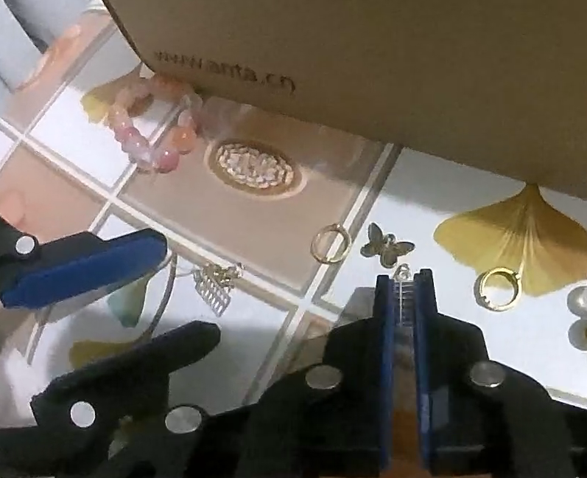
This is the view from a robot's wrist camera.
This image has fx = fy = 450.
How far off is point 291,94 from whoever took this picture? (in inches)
6.1 inches

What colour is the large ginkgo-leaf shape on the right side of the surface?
Golden yellow

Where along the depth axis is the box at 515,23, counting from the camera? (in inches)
3.1 inches

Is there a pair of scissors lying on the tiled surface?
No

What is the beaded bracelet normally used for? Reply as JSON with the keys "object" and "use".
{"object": "beaded bracelet", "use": "worn around the wrist as jewellery"}

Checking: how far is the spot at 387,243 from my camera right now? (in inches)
5.5 inches

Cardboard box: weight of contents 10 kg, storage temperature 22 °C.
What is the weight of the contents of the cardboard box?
The contents of the cardboard box weigh 10 kg.

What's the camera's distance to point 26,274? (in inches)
4.9 inches

